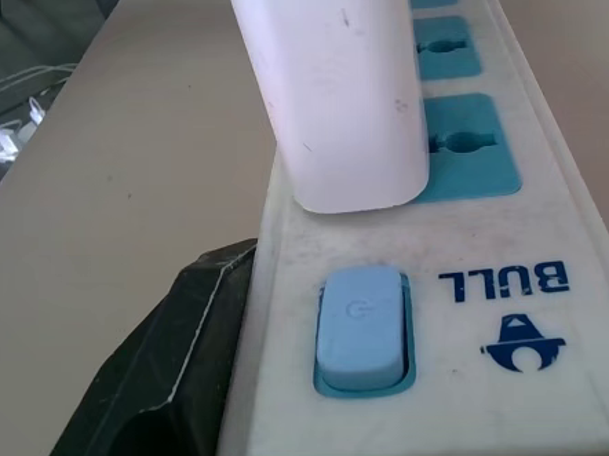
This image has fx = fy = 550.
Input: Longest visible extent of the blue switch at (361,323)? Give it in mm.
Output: 17 mm.
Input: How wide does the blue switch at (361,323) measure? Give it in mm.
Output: 11 mm.
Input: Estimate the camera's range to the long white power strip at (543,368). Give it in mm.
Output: 66 mm.
